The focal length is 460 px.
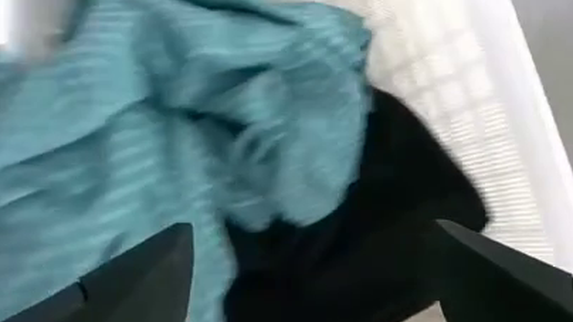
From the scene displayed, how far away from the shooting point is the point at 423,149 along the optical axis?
1.169 feet

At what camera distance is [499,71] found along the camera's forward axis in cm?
32.4

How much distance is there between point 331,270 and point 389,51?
19.4 centimetres

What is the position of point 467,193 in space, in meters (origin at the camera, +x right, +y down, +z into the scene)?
(0.133, 0.024, 0.341)

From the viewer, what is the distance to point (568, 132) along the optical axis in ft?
5.259

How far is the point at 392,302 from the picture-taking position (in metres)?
0.325

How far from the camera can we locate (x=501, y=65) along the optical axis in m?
0.323

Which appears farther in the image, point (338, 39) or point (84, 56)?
point (338, 39)

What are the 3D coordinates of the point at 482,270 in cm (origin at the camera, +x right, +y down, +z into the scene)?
(3.5, 1.9, 8.1)

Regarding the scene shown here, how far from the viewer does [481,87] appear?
1.106 feet

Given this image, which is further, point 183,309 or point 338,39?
point 338,39

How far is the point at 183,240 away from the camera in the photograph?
0.318 ft

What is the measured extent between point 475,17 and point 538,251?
0.173m

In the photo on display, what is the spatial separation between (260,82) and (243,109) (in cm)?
2.3

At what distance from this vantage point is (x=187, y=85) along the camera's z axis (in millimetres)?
290

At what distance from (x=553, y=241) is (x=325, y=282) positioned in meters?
0.160

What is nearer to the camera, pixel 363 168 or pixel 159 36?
pixel 159 36
